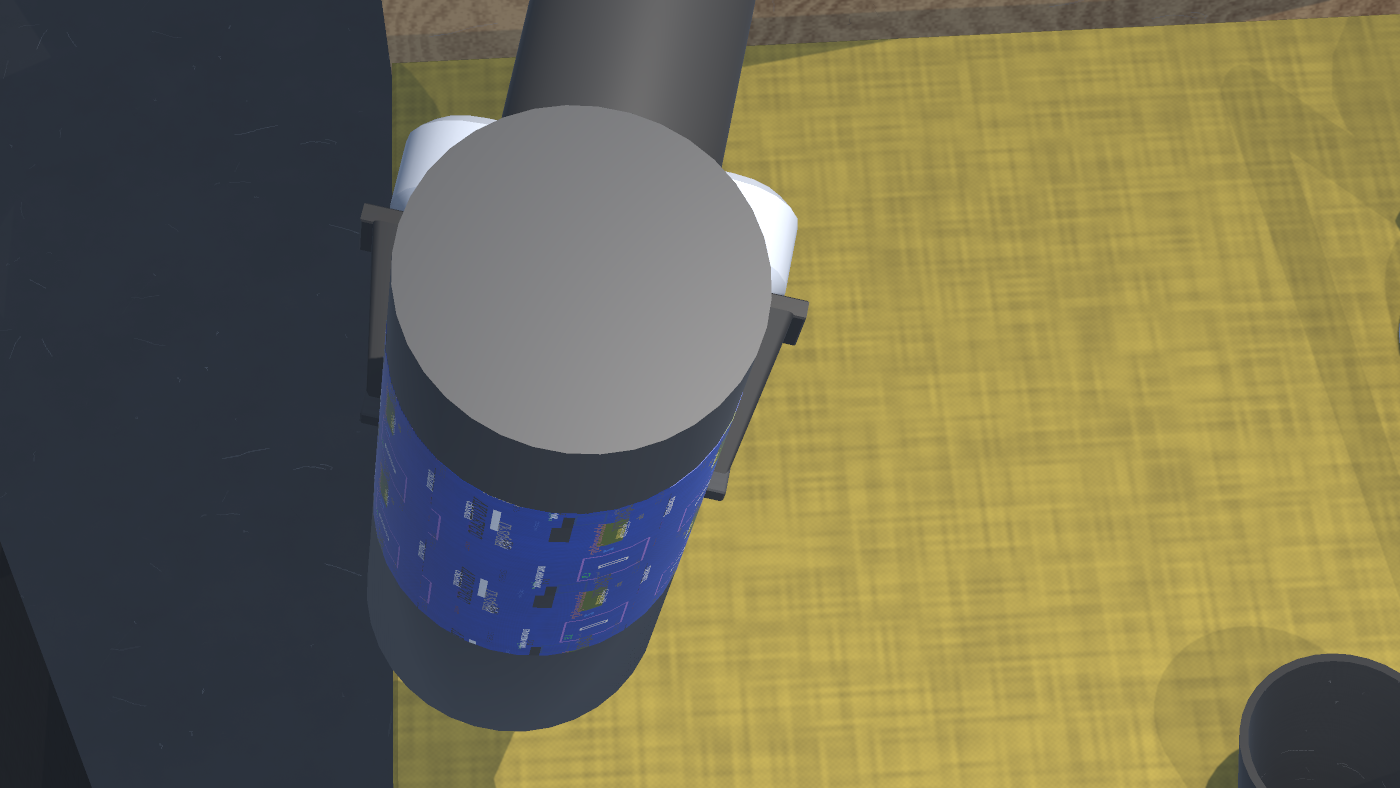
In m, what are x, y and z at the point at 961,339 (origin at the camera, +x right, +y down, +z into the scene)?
(0.105, -0.022, 1.191)

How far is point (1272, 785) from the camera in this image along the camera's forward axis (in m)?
1.061

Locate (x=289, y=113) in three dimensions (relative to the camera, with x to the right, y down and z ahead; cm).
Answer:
(-30.6, -20.9, 221.9)

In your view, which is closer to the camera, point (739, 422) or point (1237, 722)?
point (739, 422)

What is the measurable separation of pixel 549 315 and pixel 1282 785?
0.481 metres

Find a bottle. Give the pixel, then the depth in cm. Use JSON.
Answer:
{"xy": [553, 405], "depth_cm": 67.2}

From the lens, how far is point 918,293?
1205mm

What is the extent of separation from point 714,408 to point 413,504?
107 millimetres

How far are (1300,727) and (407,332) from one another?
47.6 centimetres

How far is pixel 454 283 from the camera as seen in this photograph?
0.680m

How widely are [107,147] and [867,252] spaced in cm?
111.4

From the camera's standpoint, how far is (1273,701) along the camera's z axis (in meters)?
1.018

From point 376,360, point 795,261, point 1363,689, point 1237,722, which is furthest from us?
point 795,261

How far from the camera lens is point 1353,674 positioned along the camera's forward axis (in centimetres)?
101.7

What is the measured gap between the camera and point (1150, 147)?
124.8cm

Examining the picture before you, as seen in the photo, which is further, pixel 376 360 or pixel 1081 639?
pixel 1081 639

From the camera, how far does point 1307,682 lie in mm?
1020

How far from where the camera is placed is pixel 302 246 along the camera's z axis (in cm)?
214.7
